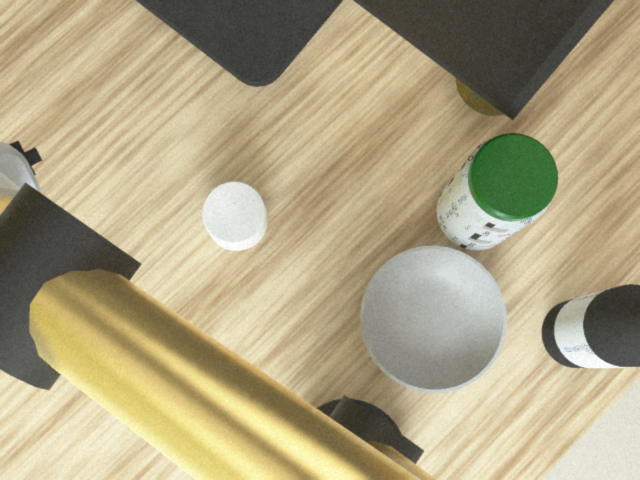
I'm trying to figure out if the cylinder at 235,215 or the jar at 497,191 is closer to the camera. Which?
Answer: The jar
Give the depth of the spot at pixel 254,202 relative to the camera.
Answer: Roughly 74.4 cm
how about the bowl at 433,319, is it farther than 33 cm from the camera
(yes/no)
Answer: Yes
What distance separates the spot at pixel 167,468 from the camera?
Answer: Roughly 74.9 cm
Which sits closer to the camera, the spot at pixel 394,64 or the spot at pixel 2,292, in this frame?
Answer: The spot at pixel 2,292
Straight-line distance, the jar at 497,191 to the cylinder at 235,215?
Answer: Roughly 22.6 cm
